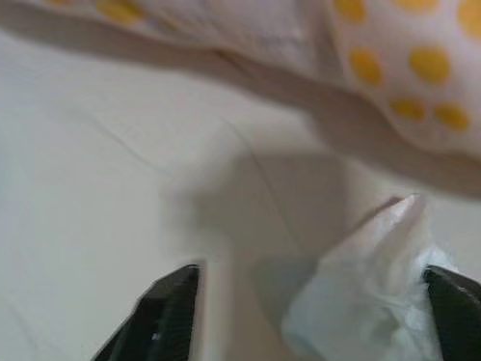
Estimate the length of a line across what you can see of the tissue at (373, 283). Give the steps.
Real size ≈ 3.4 cm
Edge pixels: (328, 252), (433, 324)
Size in the image = √((433 − 328)² + (324 − 252)²) = 127 px
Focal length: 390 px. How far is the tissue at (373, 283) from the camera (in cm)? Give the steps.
Depth = focal length × real size ÷ size in the image = 390 × 3.4 ÷ 127 = 10.4 cm
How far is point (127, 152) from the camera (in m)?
0.14
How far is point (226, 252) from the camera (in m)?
0.13
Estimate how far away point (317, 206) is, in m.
0.12
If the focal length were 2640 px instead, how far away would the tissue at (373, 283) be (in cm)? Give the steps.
Depth = focal length × real size ÷ size in the image = 2640 × 3.4 ÷ 127 = 70.7 cm
